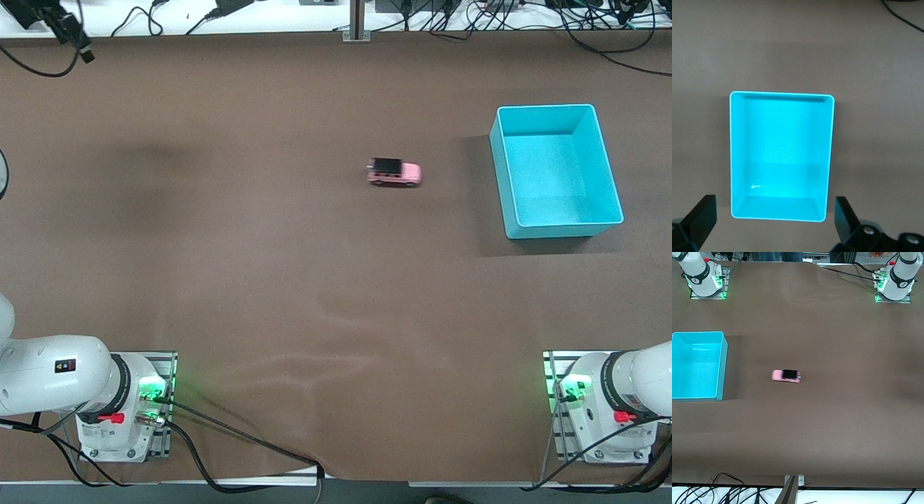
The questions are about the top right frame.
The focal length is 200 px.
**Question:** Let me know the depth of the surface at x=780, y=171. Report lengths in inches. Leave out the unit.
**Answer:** 22.6

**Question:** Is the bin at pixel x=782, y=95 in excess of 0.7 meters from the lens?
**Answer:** No.

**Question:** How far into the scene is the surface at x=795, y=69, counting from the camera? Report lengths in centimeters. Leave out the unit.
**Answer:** 53.8

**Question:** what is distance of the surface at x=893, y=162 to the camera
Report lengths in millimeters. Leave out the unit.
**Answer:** 576

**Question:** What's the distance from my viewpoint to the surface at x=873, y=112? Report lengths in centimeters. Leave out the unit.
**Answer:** 55.5

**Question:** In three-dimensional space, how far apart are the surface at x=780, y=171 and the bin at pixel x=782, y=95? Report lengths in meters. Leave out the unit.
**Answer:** 0.216

